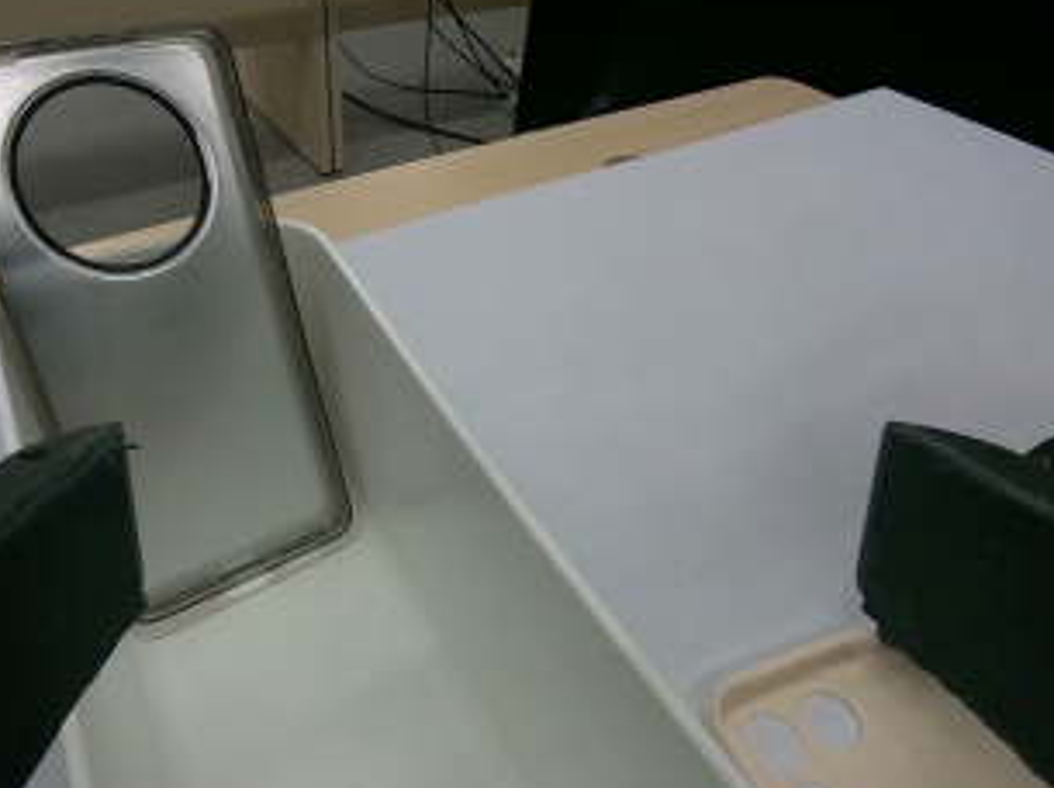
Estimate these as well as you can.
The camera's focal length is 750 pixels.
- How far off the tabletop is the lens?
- About 0.216 metres.
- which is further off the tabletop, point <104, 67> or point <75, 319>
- Point <104, 67>.
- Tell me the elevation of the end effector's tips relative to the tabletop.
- About 0.135 metres.
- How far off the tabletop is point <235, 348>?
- About 0.067 metres.
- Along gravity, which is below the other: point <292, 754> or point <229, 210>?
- Point <292, 754>.
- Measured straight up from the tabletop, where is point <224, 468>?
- About 0.036 metres.
